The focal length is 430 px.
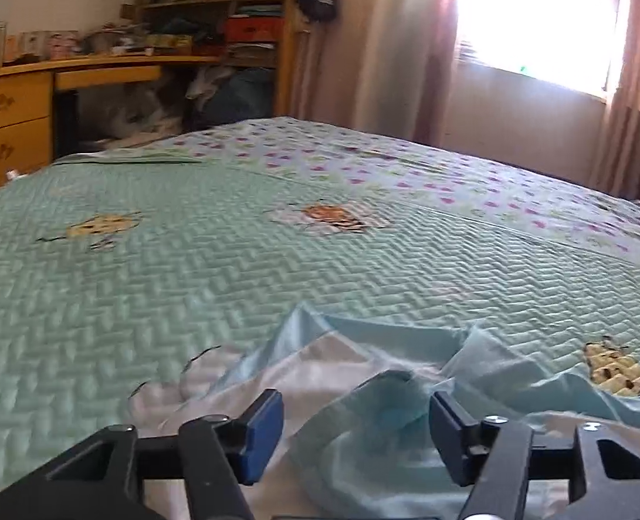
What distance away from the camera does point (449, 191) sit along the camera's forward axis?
0.90 metres

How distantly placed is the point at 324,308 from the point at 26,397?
0.28 metres

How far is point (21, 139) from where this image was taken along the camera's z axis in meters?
1.15

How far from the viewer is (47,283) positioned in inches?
15.77

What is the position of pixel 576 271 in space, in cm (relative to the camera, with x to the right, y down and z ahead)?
(38.7, 1.1, 58.2)

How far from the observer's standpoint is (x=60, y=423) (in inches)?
9.67

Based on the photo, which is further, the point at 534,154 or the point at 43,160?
the point at 534,154

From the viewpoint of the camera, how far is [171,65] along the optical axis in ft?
6.07

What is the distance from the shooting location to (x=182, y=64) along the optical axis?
184.9 centimetres

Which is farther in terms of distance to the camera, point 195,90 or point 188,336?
point 195,90

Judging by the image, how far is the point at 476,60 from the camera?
6.474ft

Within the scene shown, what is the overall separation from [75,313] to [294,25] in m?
1.88

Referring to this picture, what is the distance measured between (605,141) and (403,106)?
39.92 inches

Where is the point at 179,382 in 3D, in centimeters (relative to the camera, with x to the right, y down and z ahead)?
(-10.4, 8.8, 30.2)

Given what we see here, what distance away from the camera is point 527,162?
1.99 metres

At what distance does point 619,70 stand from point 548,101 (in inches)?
16.67

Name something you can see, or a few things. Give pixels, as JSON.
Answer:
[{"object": "garment", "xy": [563, 400]}, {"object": "yellow desk", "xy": [0, 118]}, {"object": "bed", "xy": [182, 277]}, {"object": "folded blue sleeve", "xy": [387, 441]}]

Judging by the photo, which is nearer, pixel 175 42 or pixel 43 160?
pixel 43 160
